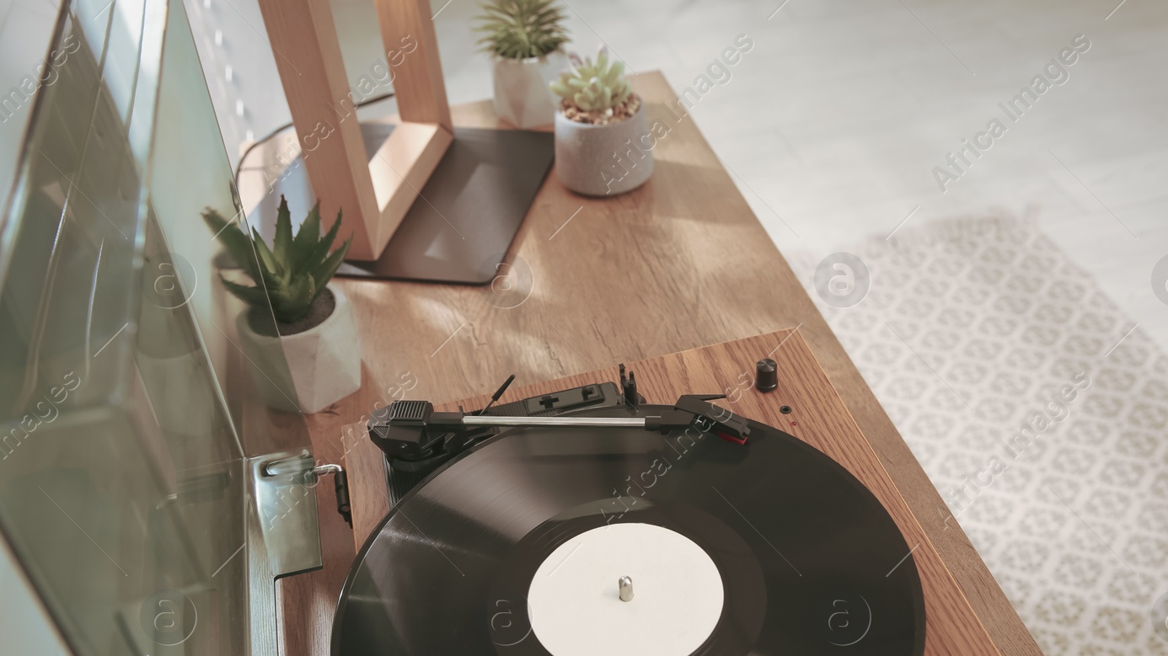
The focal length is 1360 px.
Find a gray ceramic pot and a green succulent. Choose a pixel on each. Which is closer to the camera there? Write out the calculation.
Gray ceramic pot: at (604, 155), depth ≈ 108.3 cm
Green succulent: at (281, 262), depth ≈ 85.5 cm
Depths: 85.5 < 108.3
Closer: green succulent
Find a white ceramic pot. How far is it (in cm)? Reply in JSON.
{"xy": [307, 360], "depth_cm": 88.5}
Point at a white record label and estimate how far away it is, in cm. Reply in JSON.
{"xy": [615, 621], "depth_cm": 67.2}
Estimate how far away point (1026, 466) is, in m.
1.231
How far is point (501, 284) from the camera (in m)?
1.026
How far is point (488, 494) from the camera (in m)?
0.725
